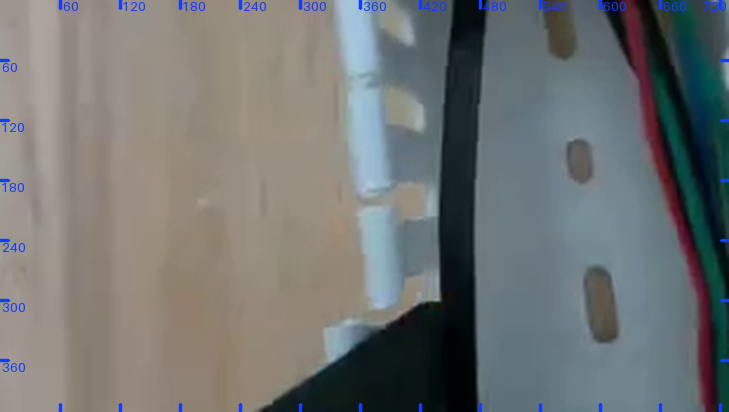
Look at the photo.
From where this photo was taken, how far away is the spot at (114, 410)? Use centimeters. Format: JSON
{"value_cm": 17.1}
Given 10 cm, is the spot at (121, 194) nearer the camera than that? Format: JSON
{"value": false}
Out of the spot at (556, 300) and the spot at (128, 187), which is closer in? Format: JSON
{"value": "spot at (556, 300)"}
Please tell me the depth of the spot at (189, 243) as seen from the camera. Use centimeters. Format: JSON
{"value_cm": 16.6}
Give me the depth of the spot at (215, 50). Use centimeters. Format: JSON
{"value_cm": 16.3}
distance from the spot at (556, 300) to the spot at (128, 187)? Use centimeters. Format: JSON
{"value_cm": 9.3}
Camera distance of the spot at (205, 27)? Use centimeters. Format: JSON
{"value_cm": 16.4}
